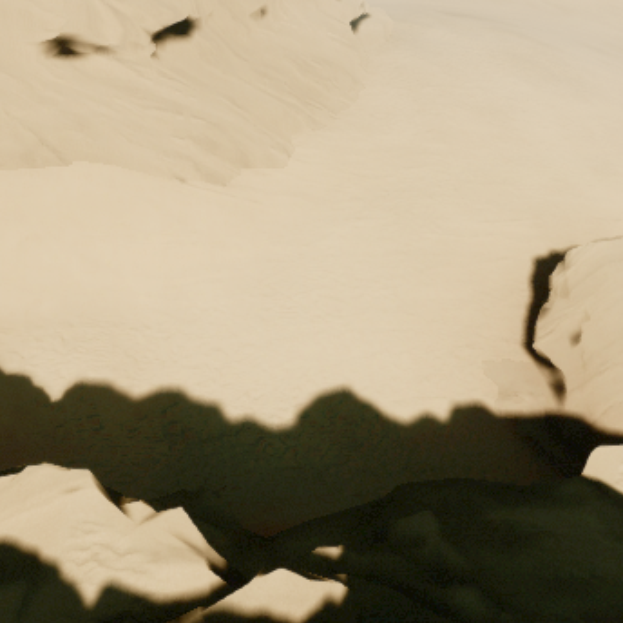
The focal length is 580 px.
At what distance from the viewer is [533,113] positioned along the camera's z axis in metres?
37.0

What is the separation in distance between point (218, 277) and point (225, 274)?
1.26ft

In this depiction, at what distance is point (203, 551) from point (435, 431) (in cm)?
1668

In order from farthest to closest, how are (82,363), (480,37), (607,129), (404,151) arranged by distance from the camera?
(480,37) > (607,129) > (404,151) > (82,363)

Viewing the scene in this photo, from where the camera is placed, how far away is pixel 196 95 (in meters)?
26.5

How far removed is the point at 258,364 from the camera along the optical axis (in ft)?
76.2

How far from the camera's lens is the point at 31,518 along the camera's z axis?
25.1 ft

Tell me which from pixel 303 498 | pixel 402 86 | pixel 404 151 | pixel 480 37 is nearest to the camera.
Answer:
pixel 303 498

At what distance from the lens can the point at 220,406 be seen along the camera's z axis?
21974 millimetres

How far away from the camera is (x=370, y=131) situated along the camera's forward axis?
31892 mm

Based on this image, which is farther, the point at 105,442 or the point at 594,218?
the point at 594,218

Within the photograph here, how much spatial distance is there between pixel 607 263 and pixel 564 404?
20.2 ft

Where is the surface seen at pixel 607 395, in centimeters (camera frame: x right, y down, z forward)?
(1137, 322, 2265)

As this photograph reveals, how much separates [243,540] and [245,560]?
51cm

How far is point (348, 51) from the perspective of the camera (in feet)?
111

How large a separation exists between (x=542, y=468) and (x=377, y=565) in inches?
642

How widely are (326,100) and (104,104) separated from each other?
42.8 feet

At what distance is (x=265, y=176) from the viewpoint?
91.5ft

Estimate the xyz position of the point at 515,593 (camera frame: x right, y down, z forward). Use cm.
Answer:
(368, 511, 1069)

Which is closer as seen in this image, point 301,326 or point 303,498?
point 303,498

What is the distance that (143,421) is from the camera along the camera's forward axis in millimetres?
21026

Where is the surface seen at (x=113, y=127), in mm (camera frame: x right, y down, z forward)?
(-8263, -7645, 23760)
